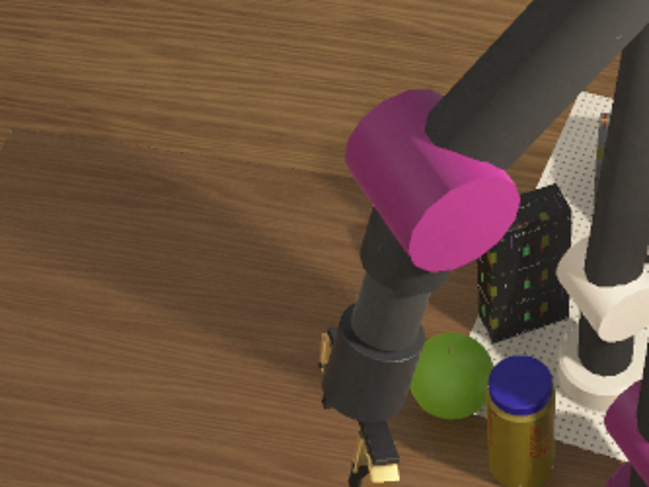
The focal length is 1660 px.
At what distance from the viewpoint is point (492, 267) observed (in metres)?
1.577

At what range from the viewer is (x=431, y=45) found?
2807 mm

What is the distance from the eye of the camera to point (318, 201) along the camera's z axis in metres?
1.816

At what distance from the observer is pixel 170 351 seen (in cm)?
171.1

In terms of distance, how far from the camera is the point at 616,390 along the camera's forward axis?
1589 mm

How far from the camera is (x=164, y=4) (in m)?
2.930

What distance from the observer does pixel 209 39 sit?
9.399ft

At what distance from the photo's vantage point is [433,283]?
1047mm
